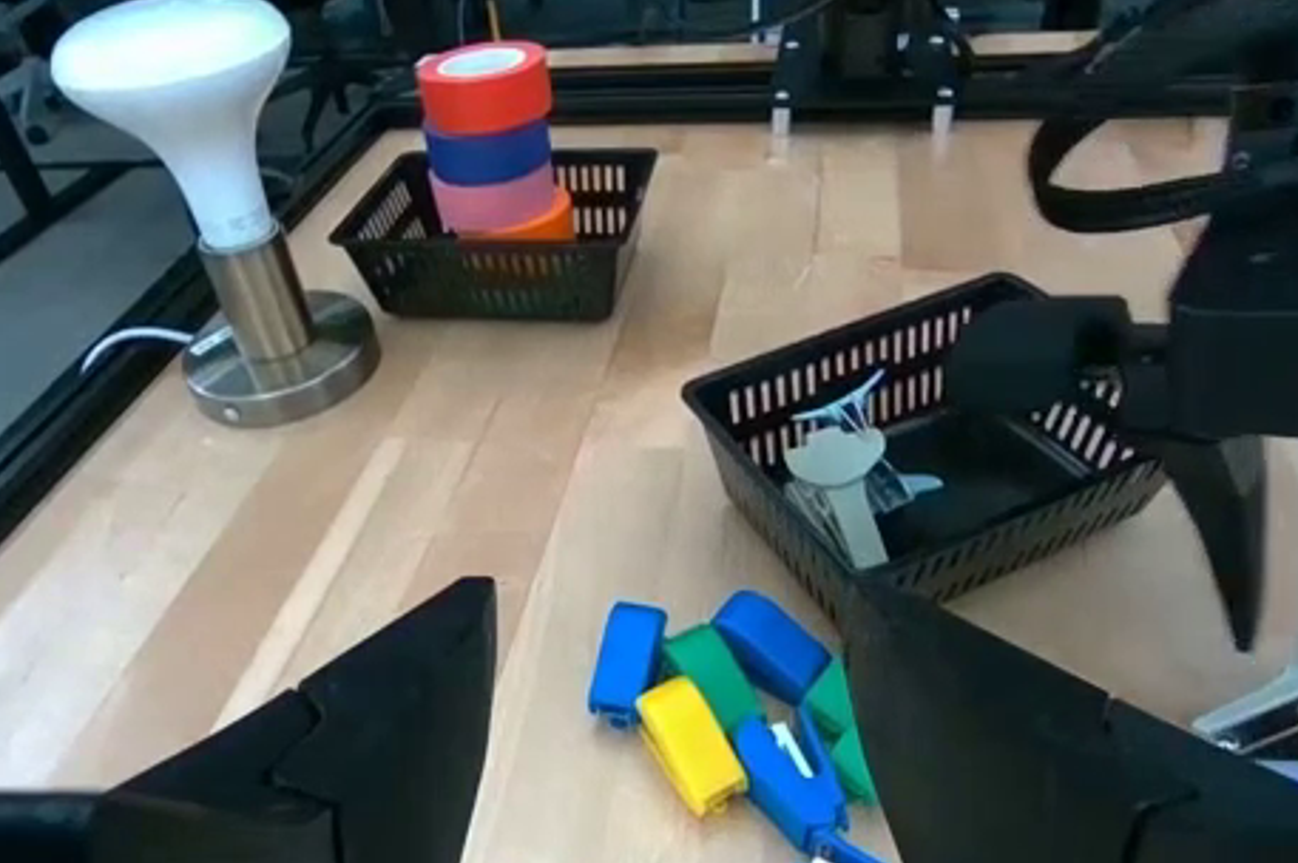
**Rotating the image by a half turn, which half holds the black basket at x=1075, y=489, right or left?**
left

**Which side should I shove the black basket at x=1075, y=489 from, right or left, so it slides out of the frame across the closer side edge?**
left

